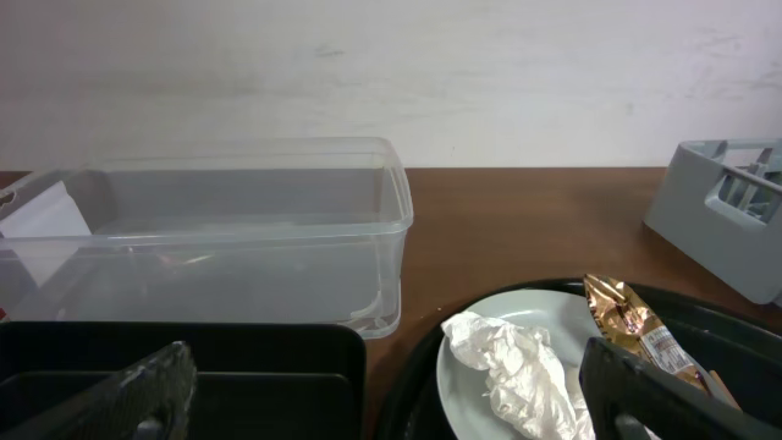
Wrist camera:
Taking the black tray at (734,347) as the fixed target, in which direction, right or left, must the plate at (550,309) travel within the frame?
right

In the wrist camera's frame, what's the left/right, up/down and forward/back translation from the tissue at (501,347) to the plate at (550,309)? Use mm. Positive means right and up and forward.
(57, 14, 57)

